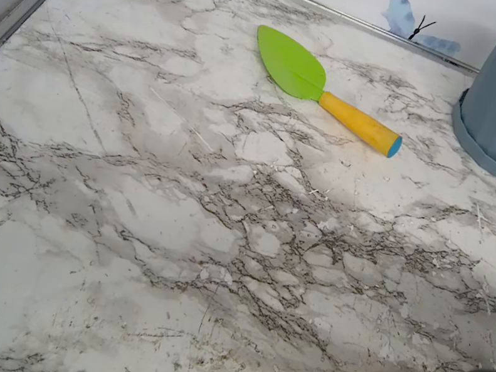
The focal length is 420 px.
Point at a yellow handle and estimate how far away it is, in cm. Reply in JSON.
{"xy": [377, 135], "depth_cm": 44.6}
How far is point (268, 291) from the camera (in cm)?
34.5
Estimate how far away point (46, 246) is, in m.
0.316
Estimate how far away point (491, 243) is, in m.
0.439
